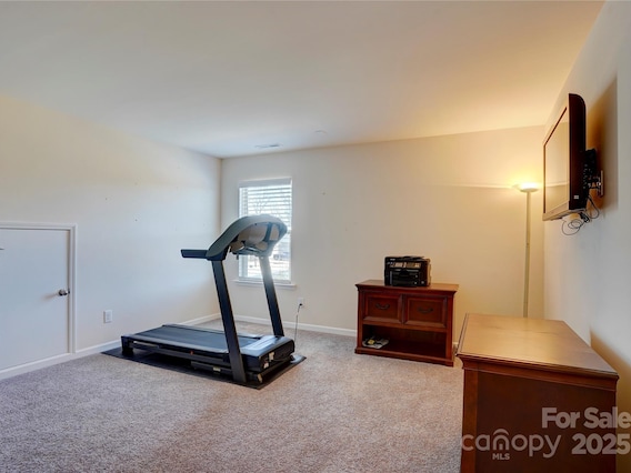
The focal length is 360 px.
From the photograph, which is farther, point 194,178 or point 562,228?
point 194,178

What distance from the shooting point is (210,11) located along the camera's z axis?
187cm

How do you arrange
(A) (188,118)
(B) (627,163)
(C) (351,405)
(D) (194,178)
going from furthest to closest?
(D) (194,178) → (A) (188,118) → (C) (351,405) → (B) (627,163)

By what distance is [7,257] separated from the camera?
117 inches

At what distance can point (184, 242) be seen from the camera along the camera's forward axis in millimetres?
4802

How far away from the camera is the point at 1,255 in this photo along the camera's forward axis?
2.93 meters

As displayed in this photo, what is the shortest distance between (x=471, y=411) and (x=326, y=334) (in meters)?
3.17

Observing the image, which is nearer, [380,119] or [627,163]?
[627,163]

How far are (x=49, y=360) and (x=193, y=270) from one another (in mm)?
2004

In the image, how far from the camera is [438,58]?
2.38 metres

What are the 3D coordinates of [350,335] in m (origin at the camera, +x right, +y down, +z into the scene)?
(0.43, 1.24, 4.52)

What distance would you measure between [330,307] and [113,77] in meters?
3.39

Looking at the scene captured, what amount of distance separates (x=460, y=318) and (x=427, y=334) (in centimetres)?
41

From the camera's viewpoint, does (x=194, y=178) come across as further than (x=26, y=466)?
Yes

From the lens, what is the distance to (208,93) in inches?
116

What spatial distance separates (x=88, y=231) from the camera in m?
3.62

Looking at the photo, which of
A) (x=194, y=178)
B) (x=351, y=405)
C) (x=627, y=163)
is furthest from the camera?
(x=194, y=178)

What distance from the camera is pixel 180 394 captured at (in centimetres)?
274

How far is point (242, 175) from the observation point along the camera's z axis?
207 inches

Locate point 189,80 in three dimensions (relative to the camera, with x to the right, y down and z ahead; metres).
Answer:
(-0.96, -1.18, 2.69)

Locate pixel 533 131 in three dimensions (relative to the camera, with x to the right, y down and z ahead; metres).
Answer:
(2.22, -1.07, 3.78)

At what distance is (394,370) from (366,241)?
1.63 m

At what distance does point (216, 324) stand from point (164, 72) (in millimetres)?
3409
